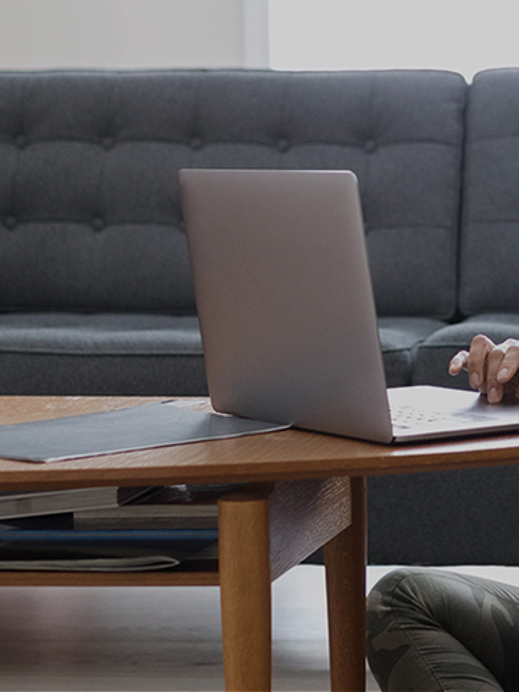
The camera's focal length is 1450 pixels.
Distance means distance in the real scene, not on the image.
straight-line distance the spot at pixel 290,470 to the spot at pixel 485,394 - 0.3 m
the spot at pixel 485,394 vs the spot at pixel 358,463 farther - the spot at pixel 485,394
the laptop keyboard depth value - 1.3 m
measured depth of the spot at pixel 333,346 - 1.2 m
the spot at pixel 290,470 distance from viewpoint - 1.2 m
